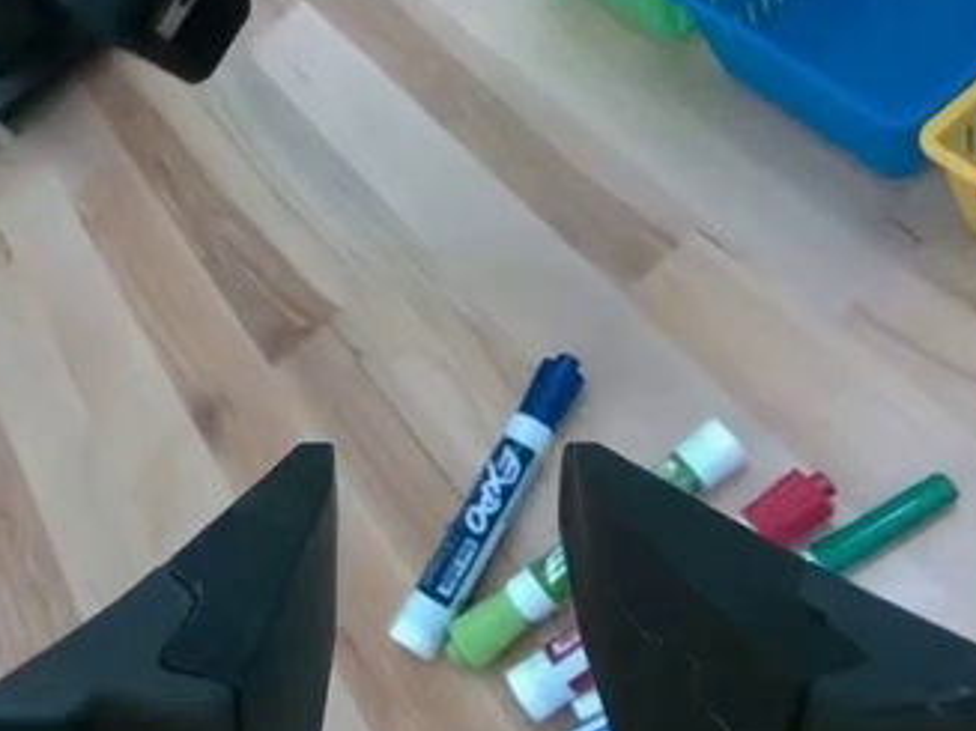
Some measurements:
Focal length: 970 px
Would it be a mistake to describe the green-capped marker @ [873, 532] as being to the right of the blue dry-erase marker @ [476, 532] in this photo?
=> no
If the arm adds an item to the right end of the row formed by the blue dry-erase marker @ [476, 532] and the green-capped marker @ [873, 532], which one does it go next to, the blue dry-erase marker @ [476, 532] or the green-capped marker @ [873, 532]?
=> the green-capped marker
